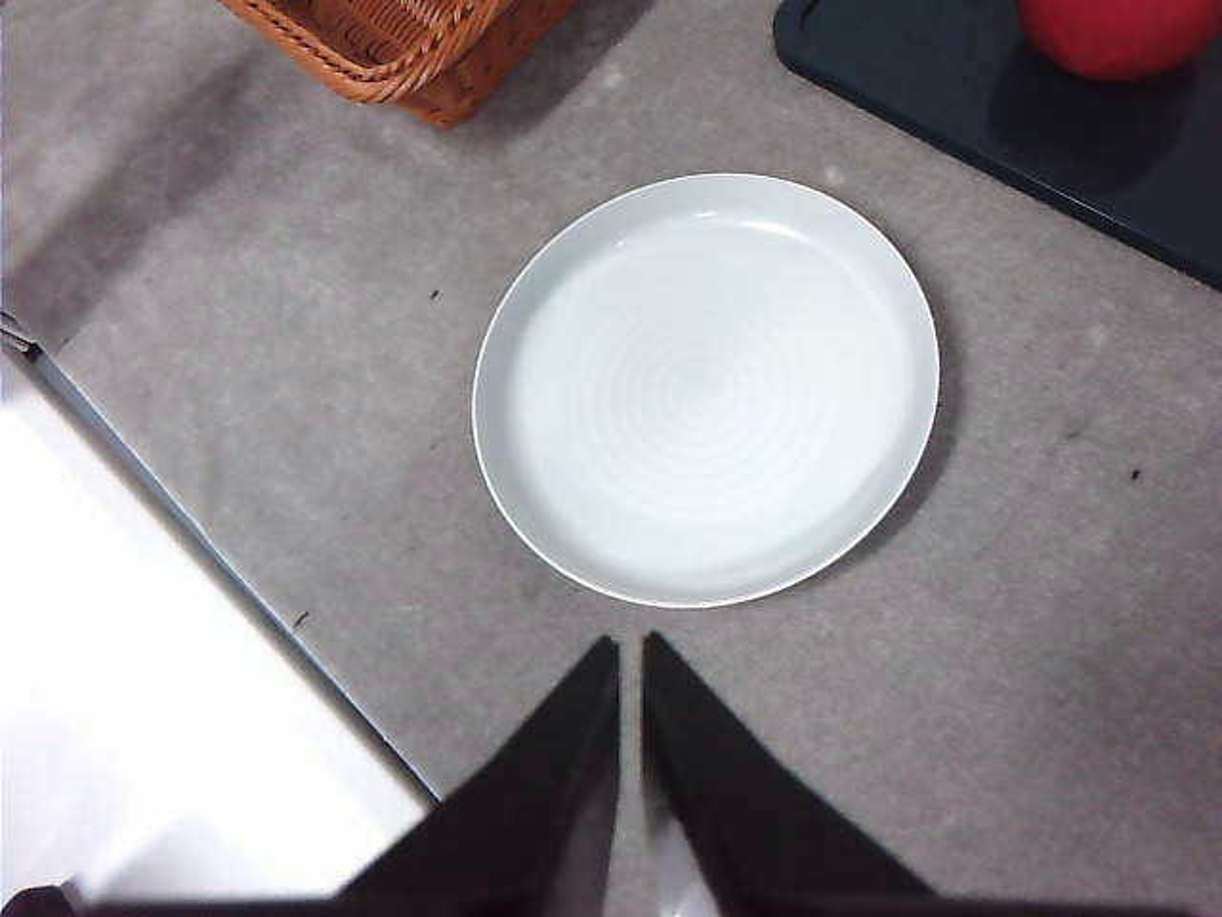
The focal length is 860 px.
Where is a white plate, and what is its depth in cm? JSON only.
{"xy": [707, 396], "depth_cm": 35.2}
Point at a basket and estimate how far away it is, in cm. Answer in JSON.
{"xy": [422, 56], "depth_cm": 38.0}
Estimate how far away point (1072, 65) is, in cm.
33.4
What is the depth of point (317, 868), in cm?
33.3
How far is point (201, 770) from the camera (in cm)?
35.9
